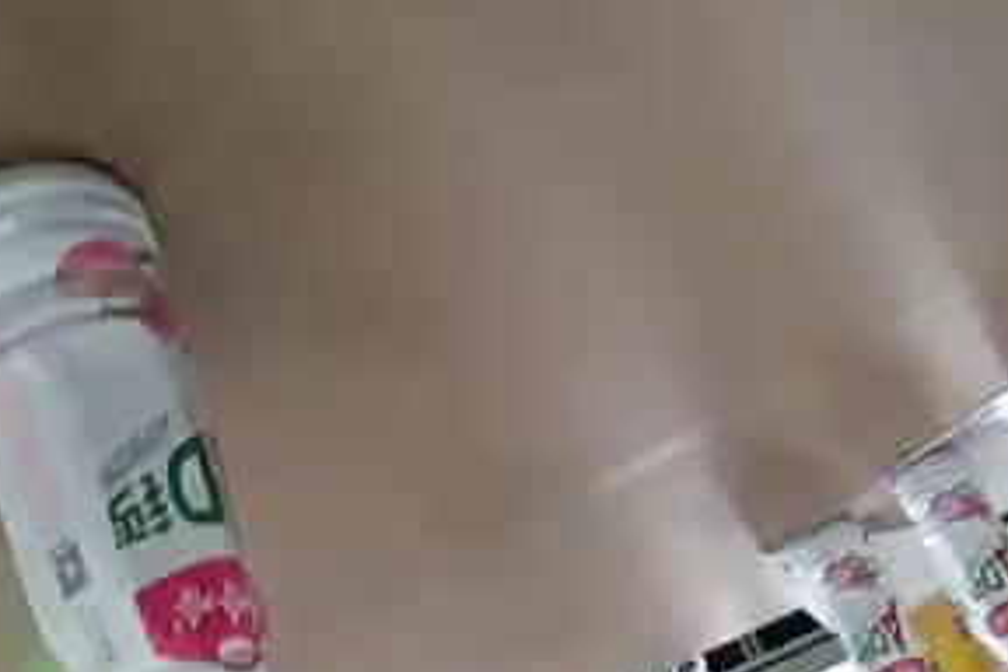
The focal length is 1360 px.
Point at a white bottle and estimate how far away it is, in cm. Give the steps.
Location: (47, 285)
Endpoints: (13, 544), (218, 484)
Apparent span = sqrt((218 - 13)**2 + (544 - 484)**2) = 214 px
Real span ~ 5.7 cm
Distance = focal length * real span / apparent span = 1360 * 5.7 / 214 = 36.2 cm
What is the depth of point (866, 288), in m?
0.72
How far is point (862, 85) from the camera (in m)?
0.53
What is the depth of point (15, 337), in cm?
37.0
